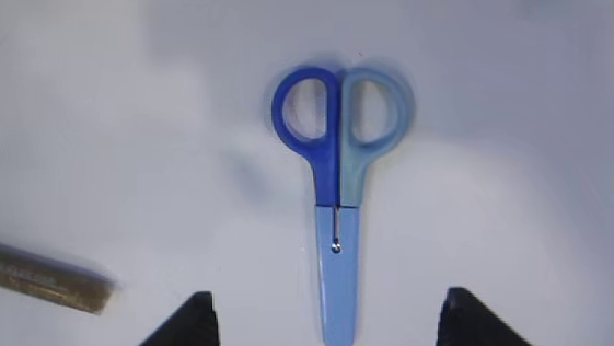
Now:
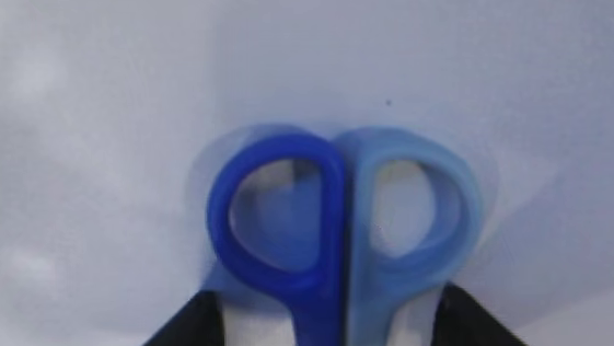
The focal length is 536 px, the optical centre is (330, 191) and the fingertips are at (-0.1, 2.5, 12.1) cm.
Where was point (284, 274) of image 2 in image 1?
[308, 142]
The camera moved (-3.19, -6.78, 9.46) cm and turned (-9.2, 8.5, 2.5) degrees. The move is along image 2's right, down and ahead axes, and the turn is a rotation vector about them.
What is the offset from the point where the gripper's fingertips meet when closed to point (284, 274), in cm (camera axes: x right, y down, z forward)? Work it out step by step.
In image 1: (308, 142)
Lens distortion: small
Corrected for the turn = (308, 142) rotated by (9.2, -8.5, -2.5) degrees = (221, 54)
Shift in y = 54 − 274 = -220 px
Pixels from centre = 54 − 191 = -137 px
Depth = (focal length × move down − pixels from centre × move ahead) / shift = (536 × (-6.78) − (-137) × 9.46) / (-220) = (-3634.08 − (-1296.02)) / (-220) = -2338.06 / (-220) = 10.6 cm
Right of the camera = (x − centre x) × depth / focal length = (284 − 330) × 10.6 / 536 = -0.9 cm
Down from the camera = (y − centre y) × depth / focal length = (274 − 191) × 10.6 / 536 = 1.6 cm
Offset = (right, down, depth) − fingertips = (-0.9, 1.6, 10.6) − (-0.1, 2.5, 12.1) = (-0.8, -0.9, -1.5) cm
Between the fingers? maybe
